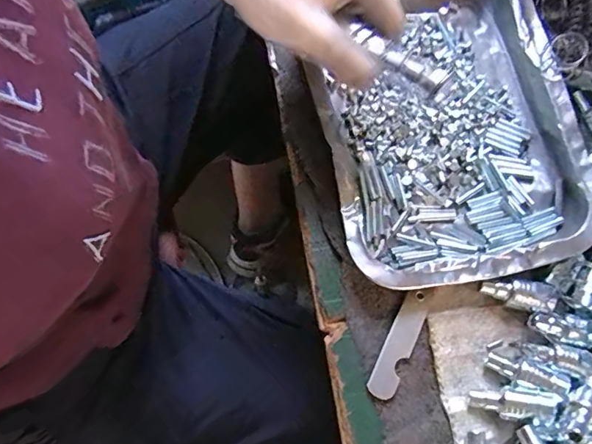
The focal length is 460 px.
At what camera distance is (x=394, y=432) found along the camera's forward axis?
29.3 cm

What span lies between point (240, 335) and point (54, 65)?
0.935 feet

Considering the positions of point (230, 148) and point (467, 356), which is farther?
point (230, 148)

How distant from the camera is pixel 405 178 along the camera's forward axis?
0.352 meters

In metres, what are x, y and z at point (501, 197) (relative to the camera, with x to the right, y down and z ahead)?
(0.157, -0.016, 0.353)

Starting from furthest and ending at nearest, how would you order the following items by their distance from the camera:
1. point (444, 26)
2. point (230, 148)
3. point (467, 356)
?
1. point (230, 148)
2. point (444, 26)
3. point (467, 356)

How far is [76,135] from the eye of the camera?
0.277 metres

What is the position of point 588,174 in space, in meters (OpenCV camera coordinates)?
(0.208, -0.032, 0.328)

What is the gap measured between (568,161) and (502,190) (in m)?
0.047

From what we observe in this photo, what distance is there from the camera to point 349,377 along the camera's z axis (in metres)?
0.310

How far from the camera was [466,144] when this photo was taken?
0.369 meters

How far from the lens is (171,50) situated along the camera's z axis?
22.03 inches

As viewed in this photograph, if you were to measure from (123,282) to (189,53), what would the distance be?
29.5cm

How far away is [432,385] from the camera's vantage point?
30.6 centimetres

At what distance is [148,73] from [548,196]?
44.6 cm

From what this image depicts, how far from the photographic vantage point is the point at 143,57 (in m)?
0.561

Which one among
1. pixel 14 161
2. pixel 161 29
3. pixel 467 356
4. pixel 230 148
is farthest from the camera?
pixel 230 148

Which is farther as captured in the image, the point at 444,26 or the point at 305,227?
the point at 444,26

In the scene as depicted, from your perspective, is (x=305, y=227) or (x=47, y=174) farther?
(x=305, y=227)

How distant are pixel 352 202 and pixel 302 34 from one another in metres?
0.112

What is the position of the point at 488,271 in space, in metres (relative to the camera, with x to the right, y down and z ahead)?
(0.136, 0.036, 0.319)

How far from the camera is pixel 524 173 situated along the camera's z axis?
14.04 inches

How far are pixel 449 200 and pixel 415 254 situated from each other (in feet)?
0.169
